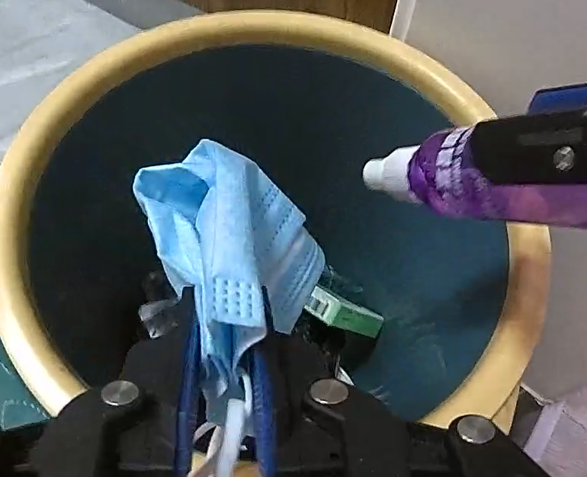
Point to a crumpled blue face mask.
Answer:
[229,225]

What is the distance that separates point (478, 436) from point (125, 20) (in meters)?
0.760

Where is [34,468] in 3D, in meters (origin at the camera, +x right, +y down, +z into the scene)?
(-0.040, 0.039, 0.062)

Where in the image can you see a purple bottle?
[441, 177]

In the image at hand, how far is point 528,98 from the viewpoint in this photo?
9.61 inches

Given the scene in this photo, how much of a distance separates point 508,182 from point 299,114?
0.669 feet

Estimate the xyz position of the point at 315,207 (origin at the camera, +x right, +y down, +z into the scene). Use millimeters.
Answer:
(18, -24, 369)

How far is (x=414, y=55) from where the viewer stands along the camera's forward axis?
0.835 ft

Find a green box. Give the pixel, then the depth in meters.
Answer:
(347, 319), 0.332 meters

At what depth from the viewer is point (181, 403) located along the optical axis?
3.12 inches

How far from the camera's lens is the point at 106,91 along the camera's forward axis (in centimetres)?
23.1

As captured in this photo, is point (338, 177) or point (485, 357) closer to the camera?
point (485, 357)

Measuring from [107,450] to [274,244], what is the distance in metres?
0.086

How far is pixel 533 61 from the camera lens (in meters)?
0.226

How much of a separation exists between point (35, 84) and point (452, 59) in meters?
0.578

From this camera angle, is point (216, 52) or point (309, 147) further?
point (309, 147)

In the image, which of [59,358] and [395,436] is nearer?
[395,436]

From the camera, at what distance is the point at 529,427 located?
16.30 inches

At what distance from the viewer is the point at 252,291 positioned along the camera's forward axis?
102 millimetres

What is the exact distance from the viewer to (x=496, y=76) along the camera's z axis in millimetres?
249
